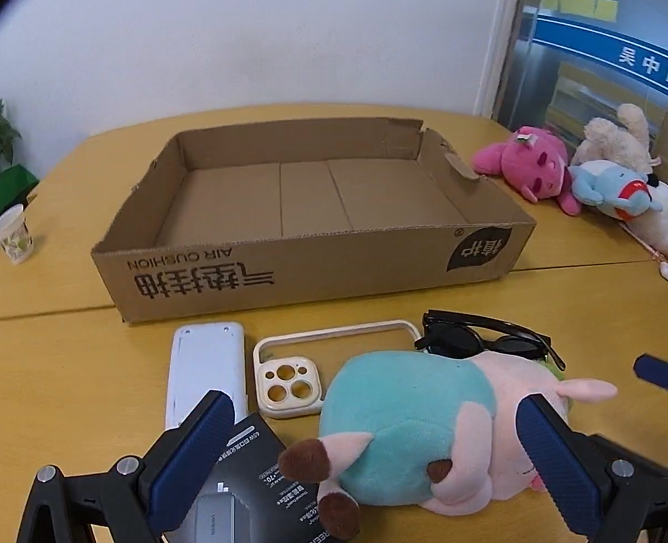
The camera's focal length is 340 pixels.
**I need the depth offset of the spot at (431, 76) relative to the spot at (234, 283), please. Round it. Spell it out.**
sixty-three centimetres

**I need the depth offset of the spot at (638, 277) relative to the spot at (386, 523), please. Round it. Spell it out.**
twenty-two centimetres

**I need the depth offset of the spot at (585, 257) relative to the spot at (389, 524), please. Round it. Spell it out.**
twenty-four centimetres

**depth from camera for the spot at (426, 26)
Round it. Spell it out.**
eighty centimetres

